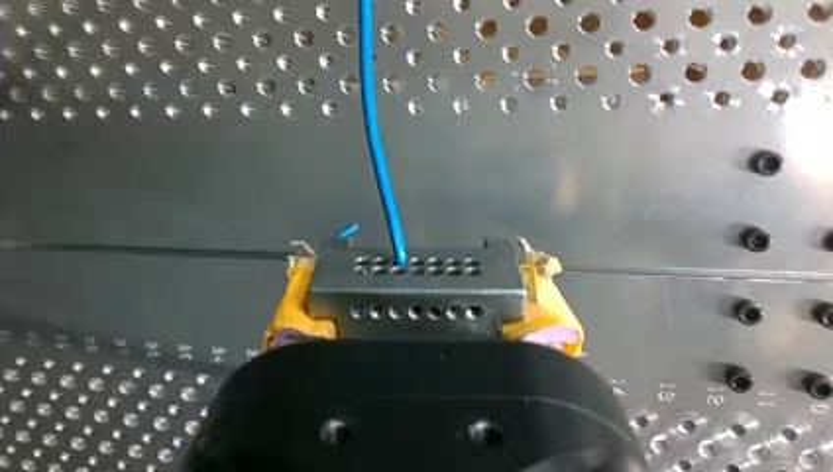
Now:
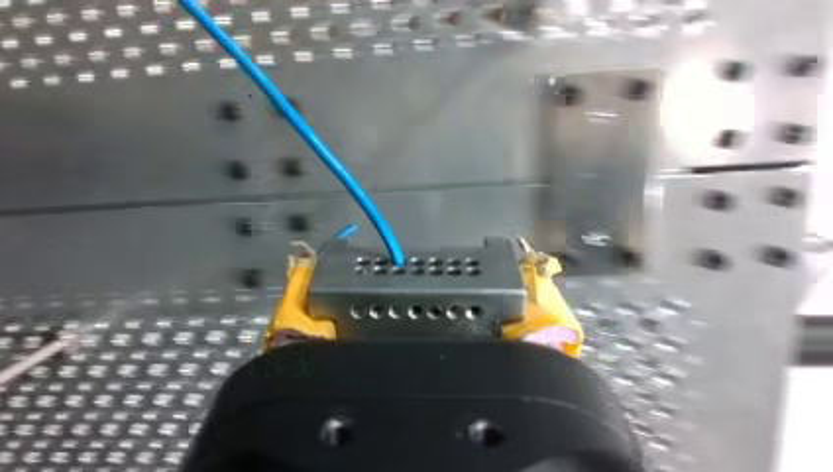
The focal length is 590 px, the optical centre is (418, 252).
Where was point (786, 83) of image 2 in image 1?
out of view
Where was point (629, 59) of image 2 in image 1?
out of view
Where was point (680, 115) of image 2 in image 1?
out of view
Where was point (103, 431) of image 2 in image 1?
out of view
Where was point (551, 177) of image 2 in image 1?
out of view
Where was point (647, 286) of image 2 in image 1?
out of view
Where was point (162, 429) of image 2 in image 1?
out of view
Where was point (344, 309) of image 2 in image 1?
moved
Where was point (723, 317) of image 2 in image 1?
out of view
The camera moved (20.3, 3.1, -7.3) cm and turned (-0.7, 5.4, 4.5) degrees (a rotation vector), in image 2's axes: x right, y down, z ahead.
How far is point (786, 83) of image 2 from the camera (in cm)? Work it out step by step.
Same point in image 1: out of view, so can't triangulate
Depth by eye ≈ 28.0 cm
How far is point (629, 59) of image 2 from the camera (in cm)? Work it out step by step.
Same point in image 1: out of view, so can't triangulate
Depth by eye ≈ 28.4 cm
